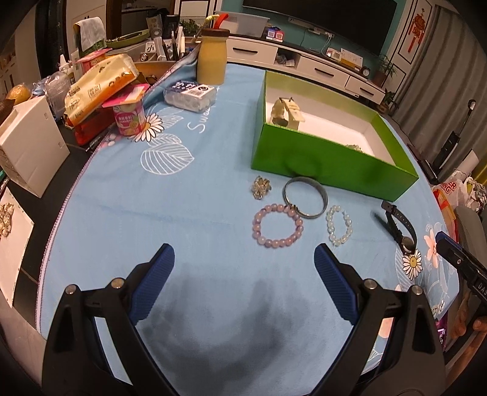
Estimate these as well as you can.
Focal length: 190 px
Q1. Across the image, toward the pink cup, which way does the green box at pixel (x=319, y=158) need to go? Left or right?
A1. left

Q2. Would getting the yellow jar to the green box at pixel (x=319, y=158) involve moving it closer to the camera or farther from the camera?
A2. closer

Q3. On the image's horizontal axis, does the sparkly brooch fall left or right of the pink cup?
A3. right

Q4. On the image's horizontal axis, does the green box at pixel (x=319, y=158) fall left or right of the yellow jar?
A4. right

Q5. hey, in this photo is the black watch on the left or right side of the yellow jar?
A5. right

Q6. Is the 49 mm opening of the gripper too small for the sparkly brooch? Reply YES or NO.
A6. NO

